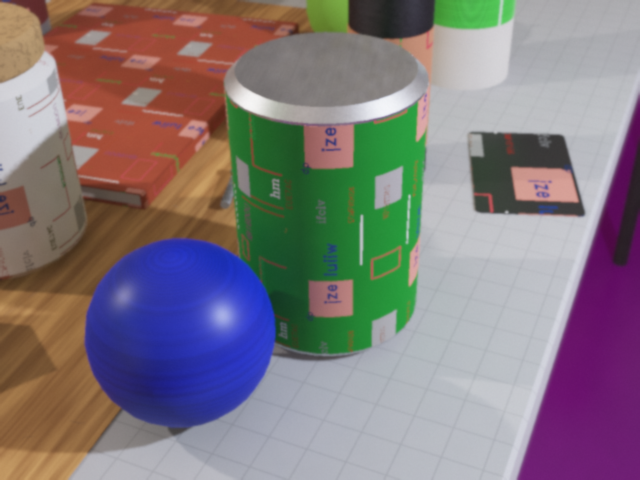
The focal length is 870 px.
Query: When you look at this picture and think about how far things are from the camera, which would you say is nearer, the book @ <146, 91> or the card @ <523, 175>?
Result: The card
Query: Which of the ball @ <179, 333> or the spot at <437, 314> is the shorter distance from the camera?
Result: The ball @ <179, 333>
Query: closer to camera: the spot at <133, 88> or the can @ <330, 185>?
Result: The can @ <330, 185>
Query: How far does the spot at <536, 373> lie from the point of view of this shot?
Result: 33.7 cm
Query: Length of the straight line joining the ball @ <179, 333> and the book @ <146, 91>?
Result: 28.9 cm
